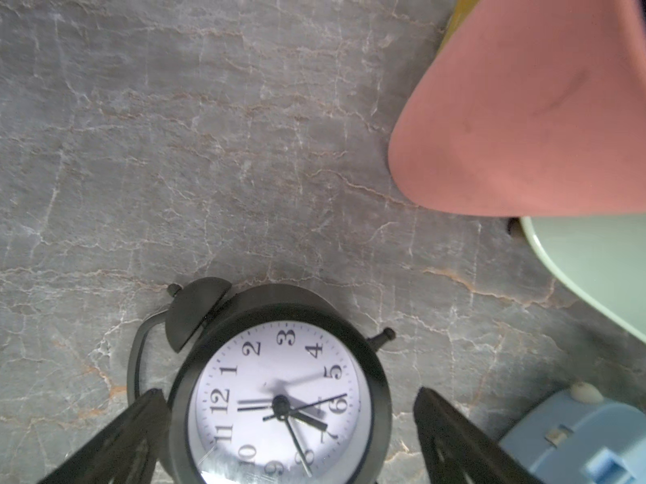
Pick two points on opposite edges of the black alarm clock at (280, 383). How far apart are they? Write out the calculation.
True size ~ 12.1 cm
Endpoints: (127, 378), (388, 387)
Size in pixels = sqrt((388 - 127)**2 + (387 - 378)**2) = 261 px
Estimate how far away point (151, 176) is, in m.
0.134
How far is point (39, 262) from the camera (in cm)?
12.7
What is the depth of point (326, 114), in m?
0.144
